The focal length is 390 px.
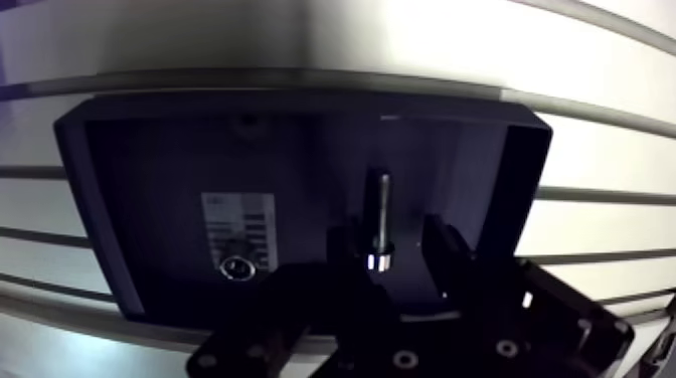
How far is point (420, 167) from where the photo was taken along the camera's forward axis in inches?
6.82

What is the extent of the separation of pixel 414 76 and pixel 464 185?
0.058 m

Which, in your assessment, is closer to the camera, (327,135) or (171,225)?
(327,135)

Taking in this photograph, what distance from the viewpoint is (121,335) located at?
240 mm

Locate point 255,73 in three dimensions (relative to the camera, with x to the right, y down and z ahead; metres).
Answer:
(-0.029, -0.051, 0.159)

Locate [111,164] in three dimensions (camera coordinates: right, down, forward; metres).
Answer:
(-0.100, -0.014, 0.162)

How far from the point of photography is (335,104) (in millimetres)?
141

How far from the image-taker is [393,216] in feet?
0.610

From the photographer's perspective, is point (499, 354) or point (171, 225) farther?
point (171, 225)

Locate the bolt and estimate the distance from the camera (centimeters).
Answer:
(380, 216), 17.6 centimeters

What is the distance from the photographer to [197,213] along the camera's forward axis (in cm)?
18.6

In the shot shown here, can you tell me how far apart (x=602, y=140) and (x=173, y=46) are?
22.2 centimetres

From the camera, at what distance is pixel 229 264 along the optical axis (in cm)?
19.6

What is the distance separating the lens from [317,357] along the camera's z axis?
0.815ft

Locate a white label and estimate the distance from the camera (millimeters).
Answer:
[238, 226], 189 millimeters

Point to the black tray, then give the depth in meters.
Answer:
(512,171), 0.164 meters

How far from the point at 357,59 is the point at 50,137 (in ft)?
0.540

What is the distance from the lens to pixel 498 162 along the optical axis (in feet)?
0.561

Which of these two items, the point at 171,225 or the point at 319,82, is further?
the point at 171,225
